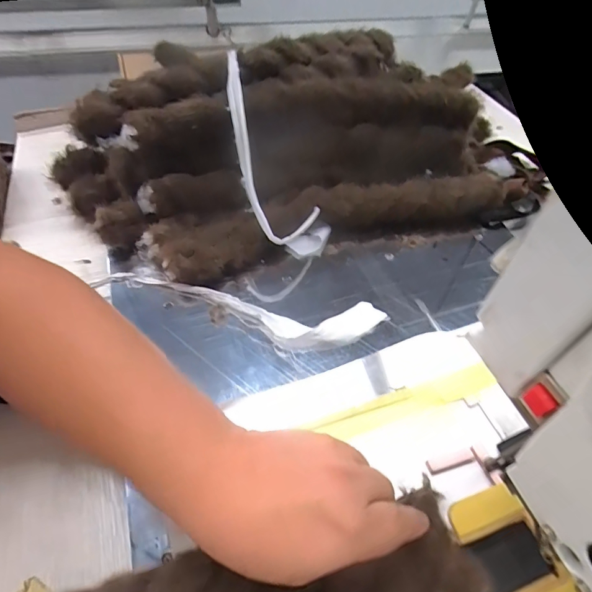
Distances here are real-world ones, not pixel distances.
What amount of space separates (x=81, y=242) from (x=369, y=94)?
1.156ft

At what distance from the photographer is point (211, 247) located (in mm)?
396

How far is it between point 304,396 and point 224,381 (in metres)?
0.070

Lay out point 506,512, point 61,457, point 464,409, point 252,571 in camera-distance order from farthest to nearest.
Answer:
point 464,409, point 61,457, point 506,512, point 252,571

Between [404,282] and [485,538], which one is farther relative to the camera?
[404,282]

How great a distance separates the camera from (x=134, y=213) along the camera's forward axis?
413 millimetres

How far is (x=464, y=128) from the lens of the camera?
19.18 inches

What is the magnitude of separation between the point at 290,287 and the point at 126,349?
0.218 metres

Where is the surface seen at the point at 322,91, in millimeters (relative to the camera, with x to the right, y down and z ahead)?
(28, -212, 418)

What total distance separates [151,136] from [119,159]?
0.044 meters

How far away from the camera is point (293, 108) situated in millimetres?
418

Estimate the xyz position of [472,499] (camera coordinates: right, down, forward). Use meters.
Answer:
(0.120, 0.138, 0.274)

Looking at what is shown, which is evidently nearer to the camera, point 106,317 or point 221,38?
point 106,317

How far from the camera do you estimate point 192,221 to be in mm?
417

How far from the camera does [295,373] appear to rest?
351mm

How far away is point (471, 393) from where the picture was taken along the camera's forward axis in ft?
1.116

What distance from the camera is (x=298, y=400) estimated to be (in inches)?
13.79

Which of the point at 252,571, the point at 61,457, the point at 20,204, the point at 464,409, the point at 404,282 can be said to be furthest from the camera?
the point at 20,204

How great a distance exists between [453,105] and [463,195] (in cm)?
10.6

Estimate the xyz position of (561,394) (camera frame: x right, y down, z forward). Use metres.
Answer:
(0.119, 0.044, 0.181)

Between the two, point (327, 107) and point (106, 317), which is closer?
point (106, 317)

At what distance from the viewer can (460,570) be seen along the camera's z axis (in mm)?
252

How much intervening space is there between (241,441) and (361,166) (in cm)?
33.3
